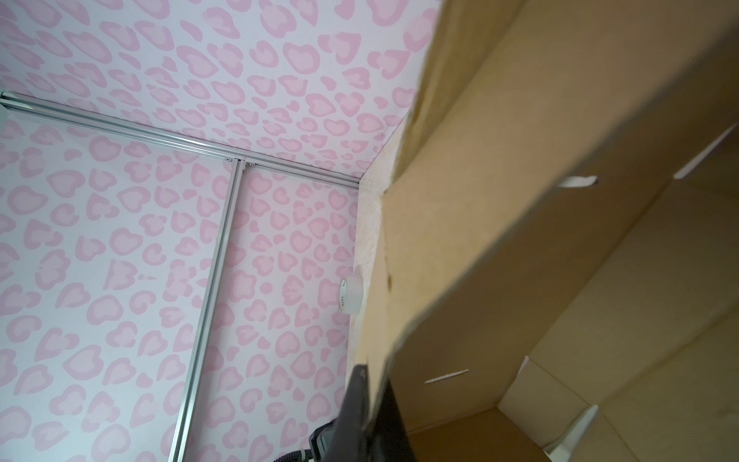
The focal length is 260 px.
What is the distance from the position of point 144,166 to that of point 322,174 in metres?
0.512

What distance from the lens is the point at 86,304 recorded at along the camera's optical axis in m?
0.645

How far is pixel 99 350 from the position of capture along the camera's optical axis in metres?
0.636

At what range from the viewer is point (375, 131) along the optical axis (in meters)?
0.700

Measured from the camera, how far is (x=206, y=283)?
741 millimetres

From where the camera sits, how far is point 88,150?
71.1cm

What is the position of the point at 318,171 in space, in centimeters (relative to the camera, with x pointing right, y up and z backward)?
(-16.8, 19.7, -89.7)

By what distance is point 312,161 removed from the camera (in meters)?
0.862

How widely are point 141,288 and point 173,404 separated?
0.294m

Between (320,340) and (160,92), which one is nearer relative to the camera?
(160,92)

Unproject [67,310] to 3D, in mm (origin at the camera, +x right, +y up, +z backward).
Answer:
(-733, -180, -632)

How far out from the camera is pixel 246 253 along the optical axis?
793 millimetres

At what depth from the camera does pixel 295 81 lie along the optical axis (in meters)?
0.572

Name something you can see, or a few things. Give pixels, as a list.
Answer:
- clear tape roll [349,297]

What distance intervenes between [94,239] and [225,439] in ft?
1.973

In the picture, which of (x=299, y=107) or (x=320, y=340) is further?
(x=320, y=340)

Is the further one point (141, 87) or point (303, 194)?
point (303, 194)

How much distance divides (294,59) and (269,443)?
2.948 feet
